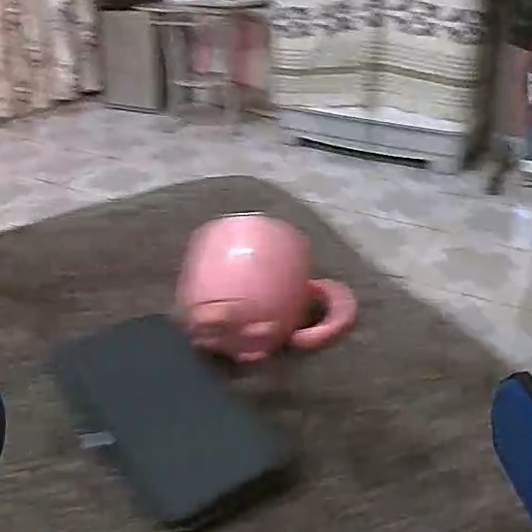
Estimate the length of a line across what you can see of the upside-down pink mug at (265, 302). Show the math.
True span ≈ 8.8 cm
Edge pixels: (246, 213), (276, 353)
Span in pixels = √((276 − 246)² + (353 − 213)²) = 143 px
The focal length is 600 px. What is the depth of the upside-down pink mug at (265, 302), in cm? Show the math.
Depth = focal length × true span / span in pixels = 600 × 8.8 / 143 = 36.9 cm
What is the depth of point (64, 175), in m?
2.091
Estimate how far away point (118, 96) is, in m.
2.901
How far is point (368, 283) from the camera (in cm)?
42.8
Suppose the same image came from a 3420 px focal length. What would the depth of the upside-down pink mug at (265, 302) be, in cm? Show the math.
Depth = focal length × true span / span in pixels = 3420 × 8.8 / 143 = 210.5 cm
